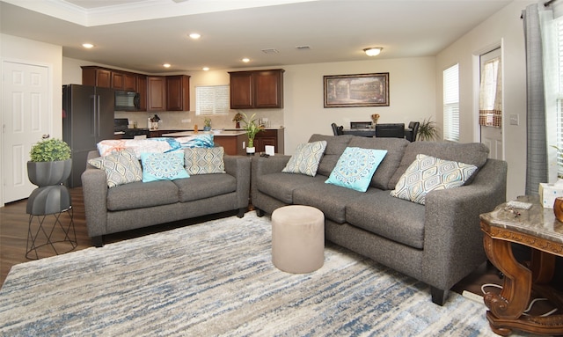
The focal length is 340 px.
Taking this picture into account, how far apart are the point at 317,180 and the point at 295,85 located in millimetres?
4904

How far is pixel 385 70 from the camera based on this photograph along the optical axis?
23.9 feet

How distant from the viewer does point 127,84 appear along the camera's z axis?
7527 millimetres

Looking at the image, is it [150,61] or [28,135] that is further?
[150,61]

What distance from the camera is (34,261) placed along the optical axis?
8.96 ft

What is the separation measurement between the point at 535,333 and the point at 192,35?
4.98 meters

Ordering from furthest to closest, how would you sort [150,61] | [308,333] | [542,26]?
[150,61]
[542,26]
[308,333]

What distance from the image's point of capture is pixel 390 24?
180 inches

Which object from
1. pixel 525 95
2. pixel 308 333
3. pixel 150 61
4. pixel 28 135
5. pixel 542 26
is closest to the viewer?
pixel 308 333

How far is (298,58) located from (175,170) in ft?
14.0

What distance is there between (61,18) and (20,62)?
142 cm

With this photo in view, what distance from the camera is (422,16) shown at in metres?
4.23

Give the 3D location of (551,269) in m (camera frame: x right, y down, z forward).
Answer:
(1.64, 0.61, 2.05)

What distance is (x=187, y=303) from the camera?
2.08m

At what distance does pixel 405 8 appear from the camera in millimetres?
3910

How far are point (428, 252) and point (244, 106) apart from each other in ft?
21.1

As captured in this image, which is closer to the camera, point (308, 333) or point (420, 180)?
point (308, 333)

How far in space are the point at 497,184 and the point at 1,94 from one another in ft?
19.4

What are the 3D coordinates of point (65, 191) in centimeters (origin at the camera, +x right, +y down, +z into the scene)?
(-189, 20, 296)

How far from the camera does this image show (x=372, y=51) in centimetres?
606

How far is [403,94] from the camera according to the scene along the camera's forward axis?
7.25 meters

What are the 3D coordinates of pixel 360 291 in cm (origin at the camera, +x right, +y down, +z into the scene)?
(51, 80, 219)

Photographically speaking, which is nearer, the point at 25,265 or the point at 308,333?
the point at 308,333
